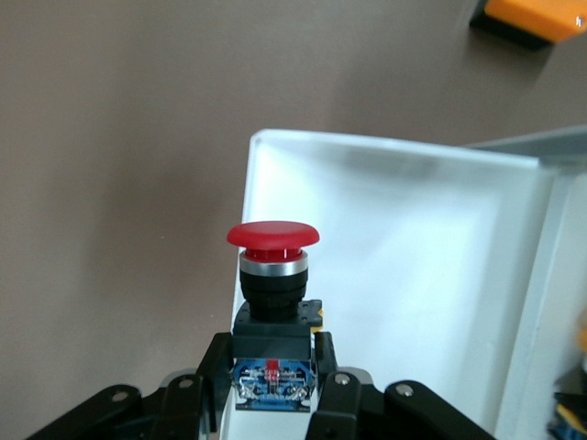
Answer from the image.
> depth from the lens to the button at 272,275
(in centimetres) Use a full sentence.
The button at 272,275 is at a depth of 14.3 cm.
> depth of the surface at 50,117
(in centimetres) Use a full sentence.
The surface at 50,117 is at a depth of 38.9 cm.
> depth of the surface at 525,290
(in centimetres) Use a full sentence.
The surface at 525,290 is at a depth of 27.2 cm.
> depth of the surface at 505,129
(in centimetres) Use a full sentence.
The surface at 505,129 is at a depth of 37.7 cm.
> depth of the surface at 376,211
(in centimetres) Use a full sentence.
The surface at 376,211 is at a depth of 25.0 cm.
